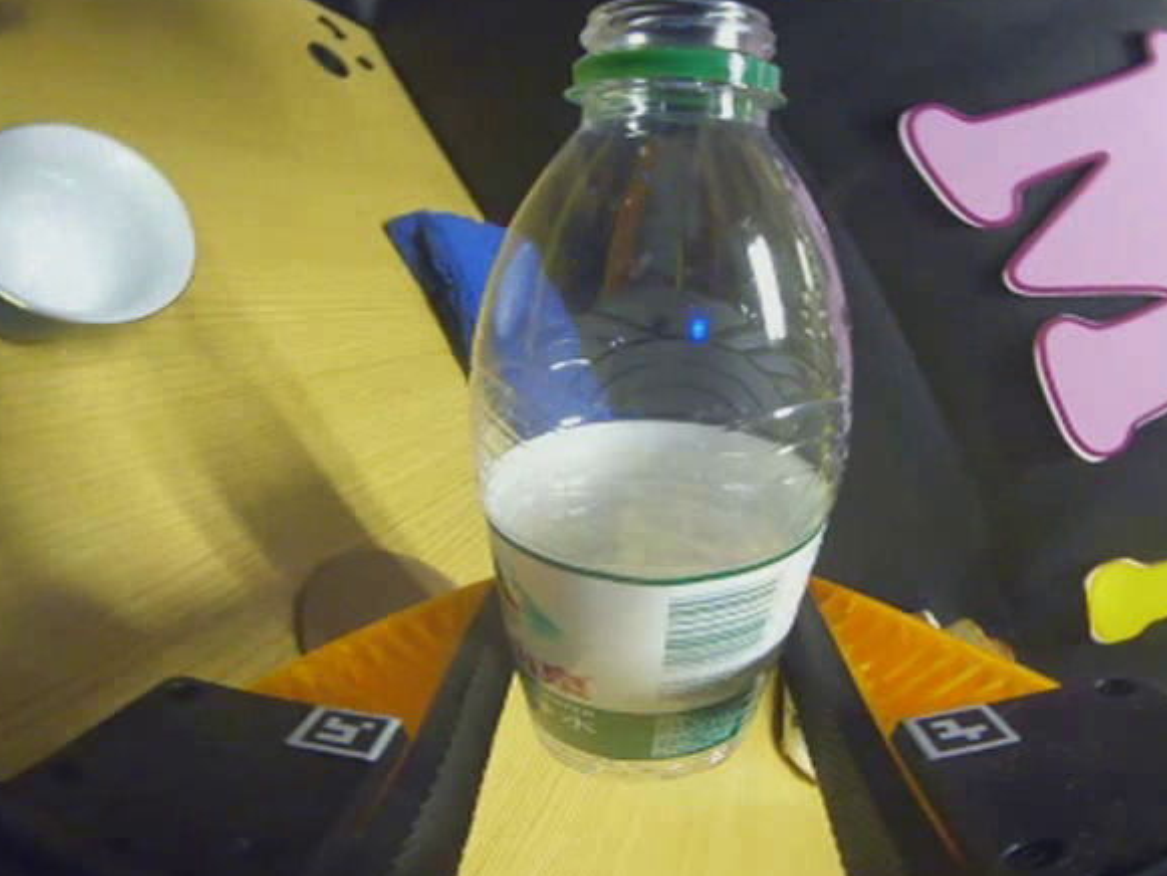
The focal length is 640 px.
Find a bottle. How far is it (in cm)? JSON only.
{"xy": [657, 392], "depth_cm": 8.8}
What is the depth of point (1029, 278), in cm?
43.5
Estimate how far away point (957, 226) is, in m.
0.432
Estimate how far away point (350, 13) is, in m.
0.440
